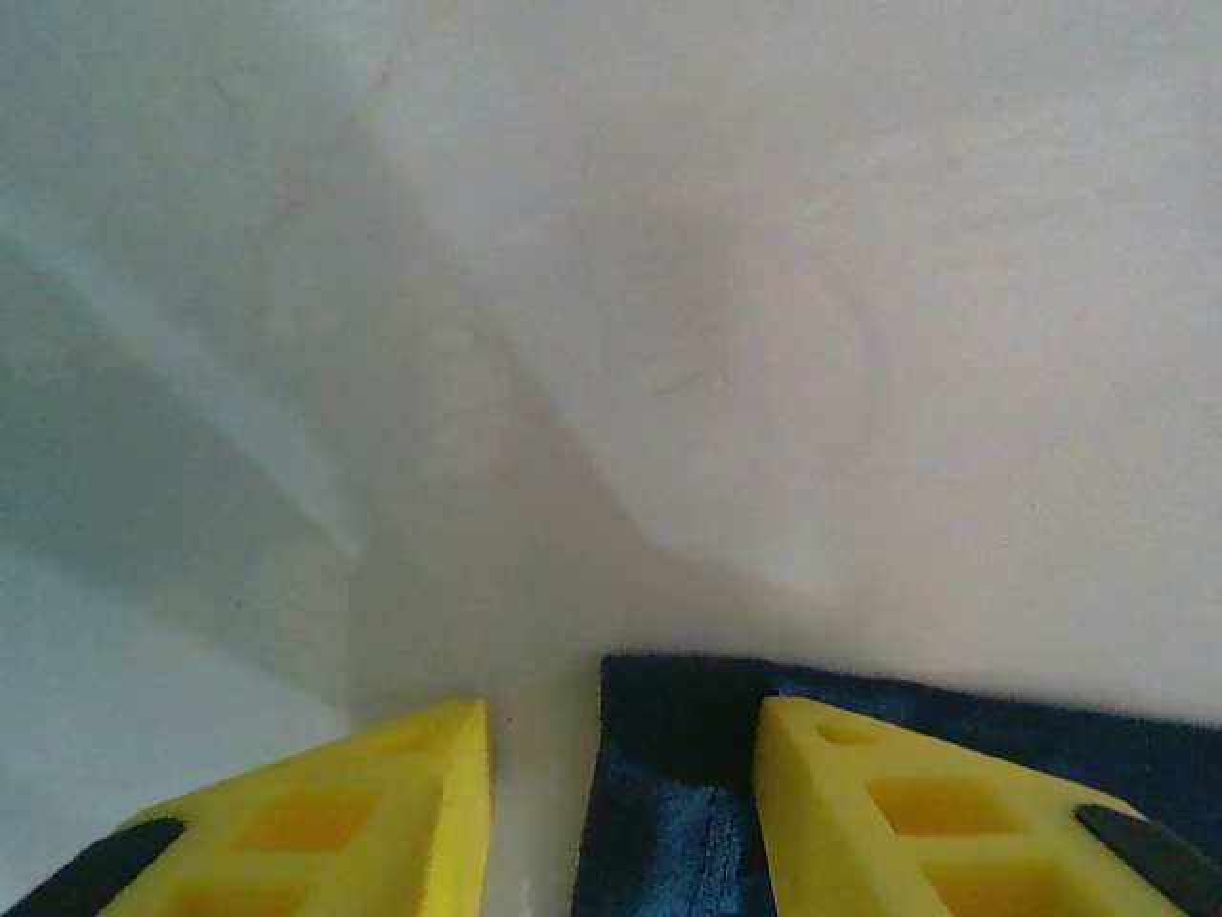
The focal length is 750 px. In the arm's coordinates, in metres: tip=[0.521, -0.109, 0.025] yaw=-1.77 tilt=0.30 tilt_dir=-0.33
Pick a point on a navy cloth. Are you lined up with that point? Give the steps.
Navy cloth: at (673, 845)
Going straight down, the gripper lands at: (624, 737)
Offset right in the image ~ 0.005 m
Offset up in the image ~ -0.015 m
Image right, in the arm's axes = (cos(yaw), sin(yaw)) = (cos(-1.77), sin(-1.77)) = (-0.198, -0.980)
Image up, in the arm's axes = (-sin(yaw), cos(yaw)) = (0.980, -0.198)
Move = offset right * image right + offset up * image up = 0.005 * (-0.198, -0.980) + (-0.015) * (0.980, -0.198) = (-0.016, -0.002) m
Goal = tip + move = (0.521, -0.109) + (-0.016, -0.002) = (0.505, -0.111) m
Distance to move = sqrt((-0.016)**2 + (-0.002)**2) = 0.016 m
Lined up (within 0.02 m)? 0.016 < 0.02, so yes
